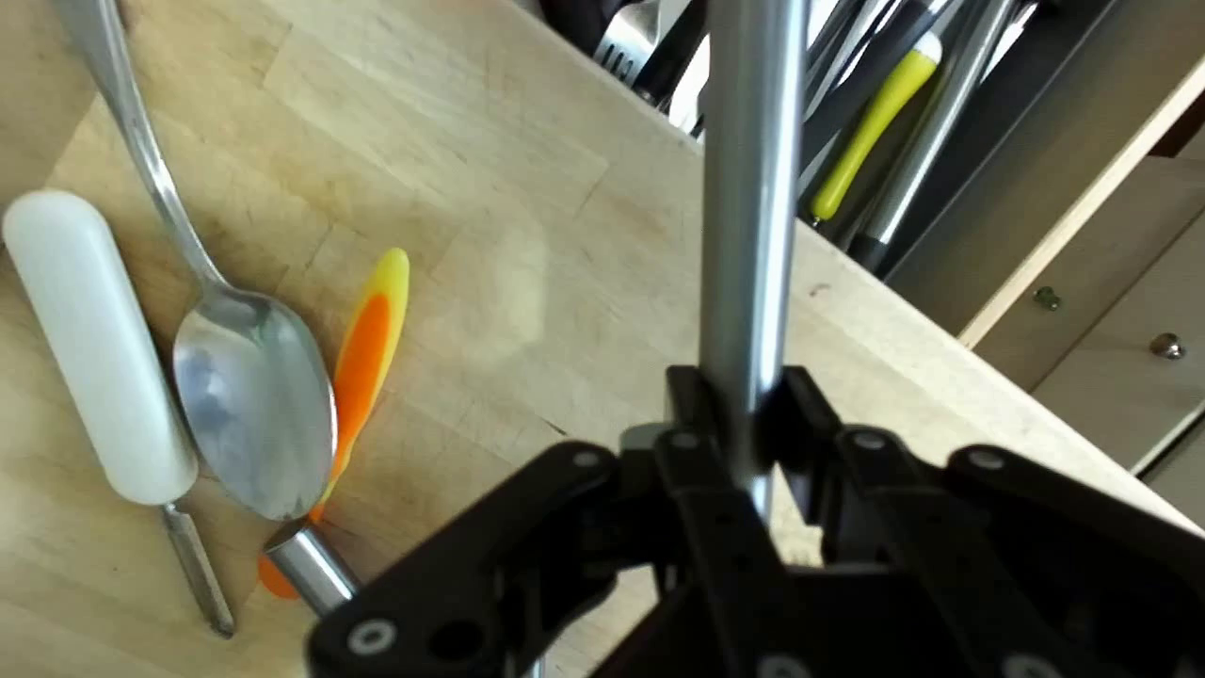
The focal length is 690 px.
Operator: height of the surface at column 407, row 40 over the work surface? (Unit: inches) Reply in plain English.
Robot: It's 0 in up.
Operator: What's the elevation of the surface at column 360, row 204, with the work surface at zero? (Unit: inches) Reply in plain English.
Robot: It's 0 in up.
